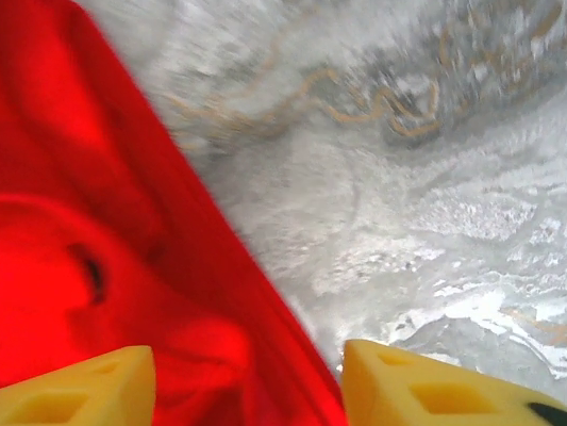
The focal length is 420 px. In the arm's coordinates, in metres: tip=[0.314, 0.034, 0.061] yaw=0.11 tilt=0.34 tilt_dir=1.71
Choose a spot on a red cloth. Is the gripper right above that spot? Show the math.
Red cloth: at (65, 241)
Where the gripper would land: (248, 289)
Gap right in the picture ≈ -0.060 m
Gap up in the picture ≈ 0.021 m
Picture right, in the arm's axes = (cos(yaw), sin(yaw)) = (cos(0.11), sin(0.11)) = (0.994, 0.110)
Picture up, in the arm's axes = (-sin(yaw), cos(yaw)) = (-0.110, 0.994)
Move = gap right × picture right + gap up × picture up = -0.060 × (0.994, 0.110) + 0.021 × (-0.110, 0.994) = (-0.062, 0.014) m
Target = tip + move = (0.314, 0.034) + (-0.062, 0.014) = (0.252, 0.048) m
Length of the move = √((-0.062)² + 0.014²) = 0.064 m
Lined up (within 0.02 m)? 0.064 ≥ 0.02, so no
